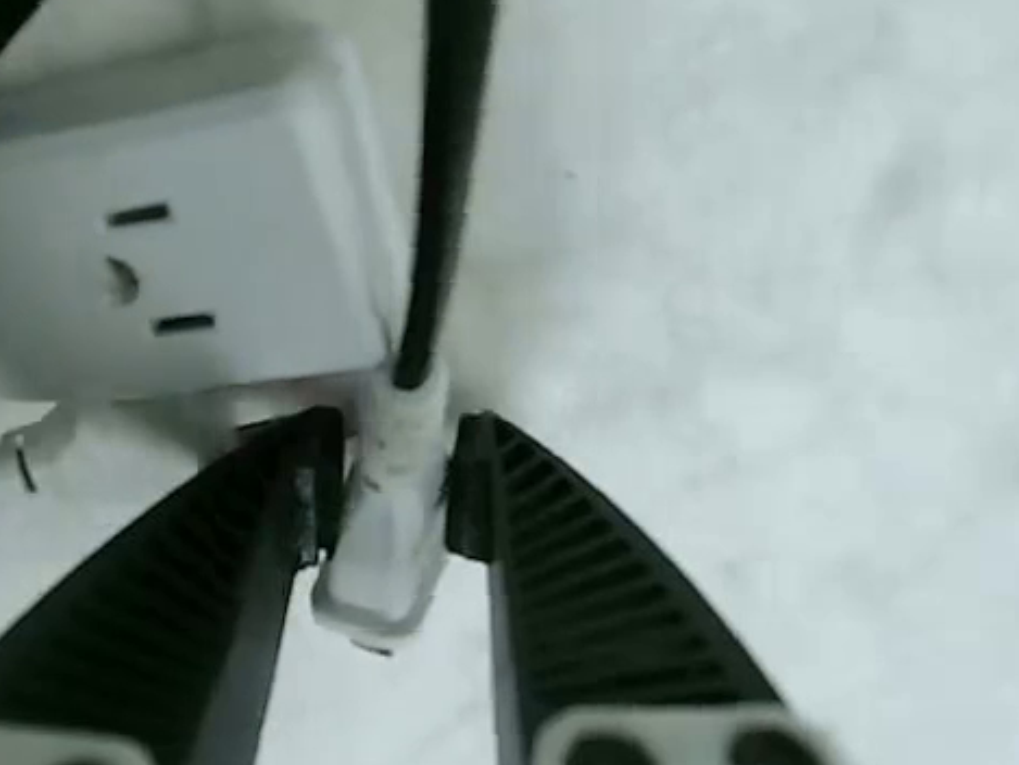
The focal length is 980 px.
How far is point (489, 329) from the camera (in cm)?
11.8
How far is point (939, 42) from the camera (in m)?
0.096
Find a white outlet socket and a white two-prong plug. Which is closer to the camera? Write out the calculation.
White outlet socket: pixel (129, 264), depth ≈ 9.2 cm
White two-prong plug: pixel (385, 533), depth ≈ 11.8 cm
Compare the depths: 9.2 < 11.8
Answer: white outlet socket
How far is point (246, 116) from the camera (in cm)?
8.3
